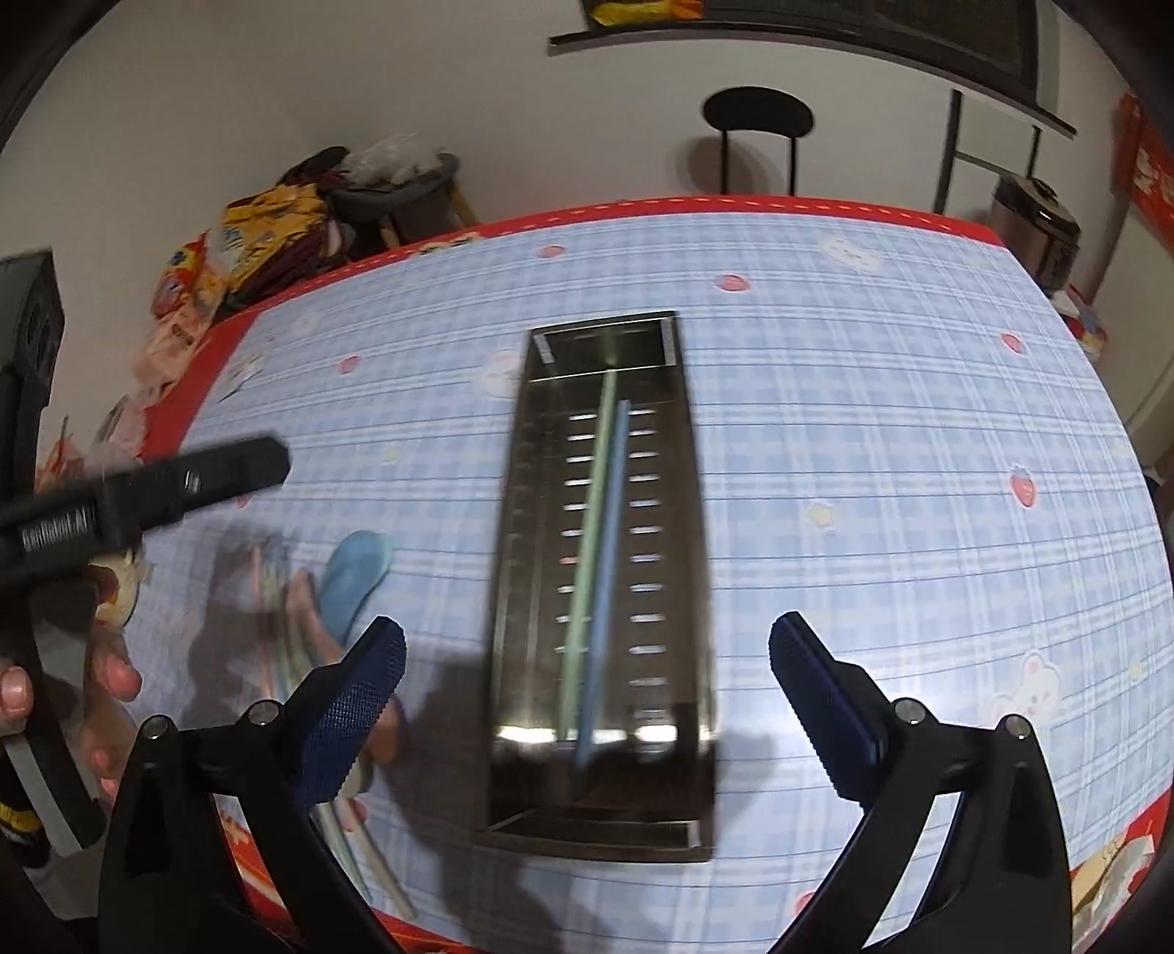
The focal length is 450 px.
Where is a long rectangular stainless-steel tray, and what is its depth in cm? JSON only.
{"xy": [642, 803], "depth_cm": 16.8}
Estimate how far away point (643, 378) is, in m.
0.290
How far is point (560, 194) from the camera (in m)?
1.051
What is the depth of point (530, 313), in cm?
35.5
